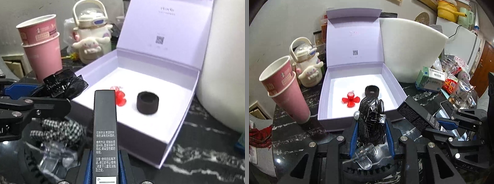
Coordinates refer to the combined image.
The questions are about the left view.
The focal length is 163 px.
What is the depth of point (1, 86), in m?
0.15
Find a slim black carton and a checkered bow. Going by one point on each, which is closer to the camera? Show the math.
Slim black carton: pixel (105, 116), depth ~ 12.5 cm
Checkered bow: pixel (58, 130), depth ~ 26.0 cm
Comparison: 12.5 < 26.0
Closer to the camera: slim black carton
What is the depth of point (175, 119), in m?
0.28
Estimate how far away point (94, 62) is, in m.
0.36
